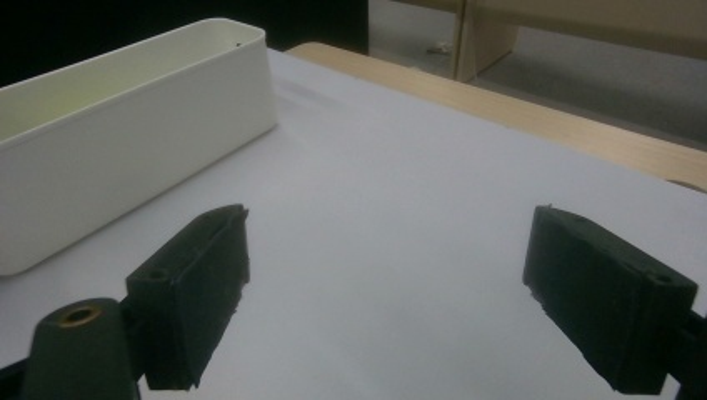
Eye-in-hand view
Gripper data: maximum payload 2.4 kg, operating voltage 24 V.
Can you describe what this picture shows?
Two dark gripper fingers are spread apart over a white surface, with a long white container at the left and a light wooden edge and grey floor behind.

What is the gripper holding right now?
The gripper isn't holding anything; its fingers are open with an empty gap between them.

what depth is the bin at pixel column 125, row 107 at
0.264 metres, roughly.

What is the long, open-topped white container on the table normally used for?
It is normally used for holding or storing small items.

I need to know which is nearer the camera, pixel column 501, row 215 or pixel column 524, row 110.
Pixel column 501, row 215 is in front.

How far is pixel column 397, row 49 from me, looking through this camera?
It's about 2.211 metres away.

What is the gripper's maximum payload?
The gripper's maximum payload is 2.4 kg.

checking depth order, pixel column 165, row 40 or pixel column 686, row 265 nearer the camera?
Pixel column 686, row 265, I think.

